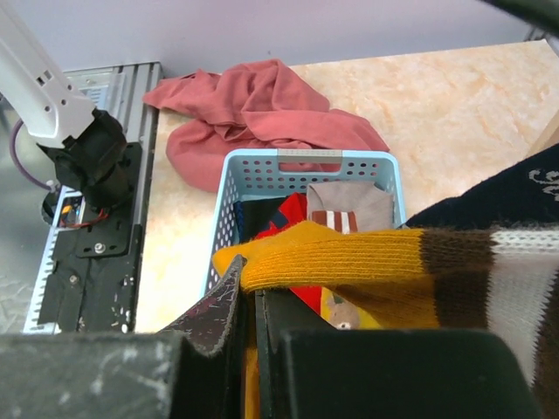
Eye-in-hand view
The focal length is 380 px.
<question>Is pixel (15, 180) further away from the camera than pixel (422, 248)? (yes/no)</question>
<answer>yes</answer>
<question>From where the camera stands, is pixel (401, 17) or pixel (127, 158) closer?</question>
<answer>pixel (127, 158)</answer>
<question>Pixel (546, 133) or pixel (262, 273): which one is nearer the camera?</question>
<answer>pixel (262, 273)</answer>
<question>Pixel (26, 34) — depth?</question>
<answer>347 mm</answer>
